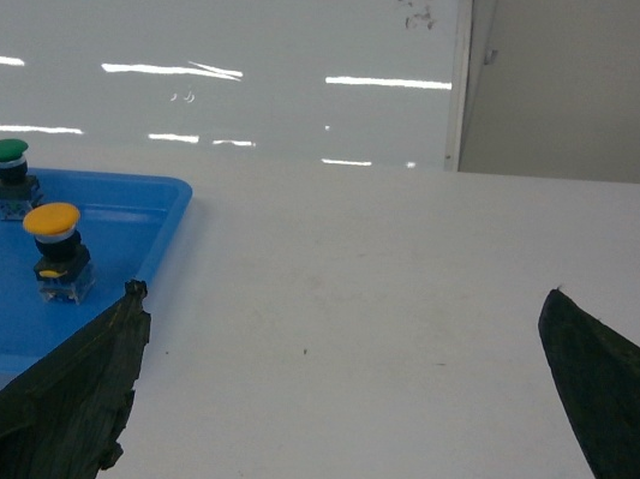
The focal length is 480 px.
Prompt: Work out how far the green-capped button at pixel (6,149) is from the yellow button at pixel (54,217). Use inches. Roughly is fine.
Response: About 6 inches

Prompt: What's the z-distance of the green-capped button at pixel (6,149) from the camera? Use inches. Roughly is fine.
Response: About 18 inches

